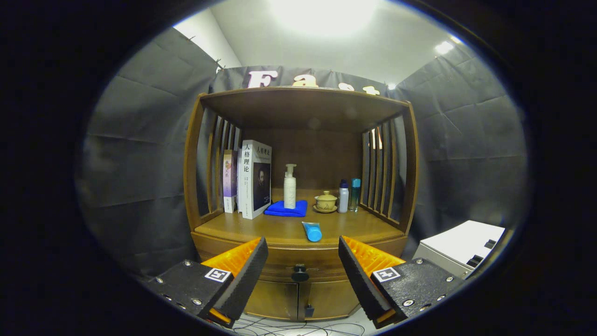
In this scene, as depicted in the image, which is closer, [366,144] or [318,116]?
[318,116]

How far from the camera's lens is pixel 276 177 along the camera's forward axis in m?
0.627

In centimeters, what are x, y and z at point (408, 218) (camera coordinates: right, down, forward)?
(25.9, 12.4, 28.9)

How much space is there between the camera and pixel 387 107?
322mm

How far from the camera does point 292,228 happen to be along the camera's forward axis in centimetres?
38.0

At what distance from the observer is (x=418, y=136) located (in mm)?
929

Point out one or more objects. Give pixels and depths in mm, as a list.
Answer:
- light-blue tube (313, 231): 302 mm
- pump bottle (290, 186): 527 mm
- lidded tea cup (325, 201): 510 mm
- drawer (298, 258): 280 mm
- wooden cabinet (191, 186): 288 mm
- folded blue cloth (282, 211): 479 mm

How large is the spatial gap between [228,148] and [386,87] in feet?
5.393

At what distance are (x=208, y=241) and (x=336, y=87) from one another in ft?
4.679

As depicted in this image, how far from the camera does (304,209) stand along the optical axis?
1.667 ft

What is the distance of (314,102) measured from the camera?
0.350 metres

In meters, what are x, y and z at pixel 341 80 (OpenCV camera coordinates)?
(0.357, -0.989, 1.113)

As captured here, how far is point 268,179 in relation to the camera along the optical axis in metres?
0.552

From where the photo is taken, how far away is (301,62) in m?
1.141

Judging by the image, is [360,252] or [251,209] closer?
[360,252]

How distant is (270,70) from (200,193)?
4.191 ft

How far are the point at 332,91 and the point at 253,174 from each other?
32.9 cm

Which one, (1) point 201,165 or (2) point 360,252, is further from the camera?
(1) point 201,165
